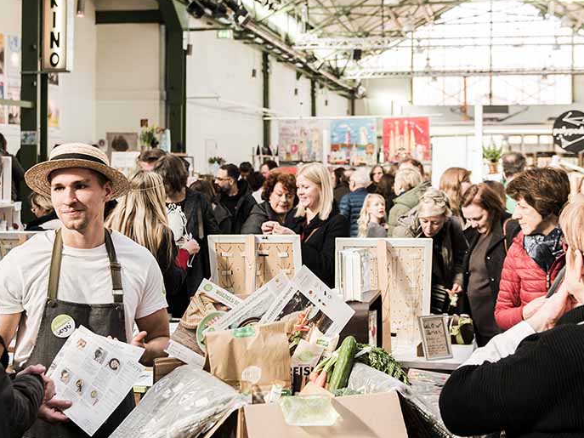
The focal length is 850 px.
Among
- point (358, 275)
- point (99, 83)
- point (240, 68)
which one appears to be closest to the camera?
point (358, 275)

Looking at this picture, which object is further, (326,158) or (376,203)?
(326,158)

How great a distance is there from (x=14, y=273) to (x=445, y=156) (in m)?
10.1

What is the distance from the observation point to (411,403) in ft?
7.25

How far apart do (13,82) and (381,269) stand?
36.2ft

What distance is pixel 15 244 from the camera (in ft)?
17.9

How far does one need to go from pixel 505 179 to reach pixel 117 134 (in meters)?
9.34

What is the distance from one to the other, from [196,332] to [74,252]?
1.53 feet

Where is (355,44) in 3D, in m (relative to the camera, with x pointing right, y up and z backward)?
(1.69, 4.63, -22.60)

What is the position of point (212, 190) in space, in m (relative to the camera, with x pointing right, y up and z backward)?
(-0.92, 0.33, -9.88)

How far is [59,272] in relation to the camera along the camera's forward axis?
262 cm

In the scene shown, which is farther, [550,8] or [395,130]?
[550,8]

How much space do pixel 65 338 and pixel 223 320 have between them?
473 millimetres

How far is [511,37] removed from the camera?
28962 millimetres

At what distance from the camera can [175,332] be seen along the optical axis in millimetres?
2694

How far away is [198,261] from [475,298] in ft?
5.47

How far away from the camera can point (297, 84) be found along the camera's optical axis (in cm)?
2796

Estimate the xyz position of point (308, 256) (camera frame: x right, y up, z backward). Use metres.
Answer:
(0.09, -0.21, -4.89)

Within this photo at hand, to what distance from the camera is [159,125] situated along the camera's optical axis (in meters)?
17.0

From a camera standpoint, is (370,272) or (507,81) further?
(507,81)

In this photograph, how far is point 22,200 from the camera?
11.2 meters

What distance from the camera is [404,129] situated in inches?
536

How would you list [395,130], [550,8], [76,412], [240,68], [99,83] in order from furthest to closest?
[550,8] → [240,68] → [99,83] → [395,130] → [76,412]
